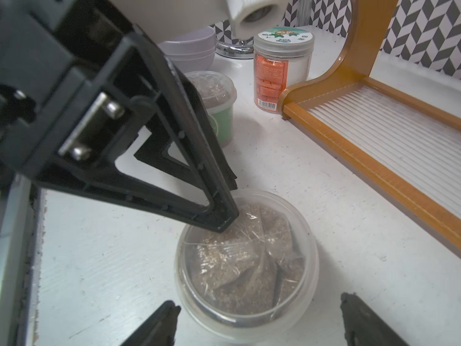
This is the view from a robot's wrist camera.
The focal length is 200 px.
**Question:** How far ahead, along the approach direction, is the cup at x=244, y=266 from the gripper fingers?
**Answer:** 1.8 centimetres

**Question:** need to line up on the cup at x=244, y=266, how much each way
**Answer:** Left by 0.5 centimetres and up by 0.4 centimetres

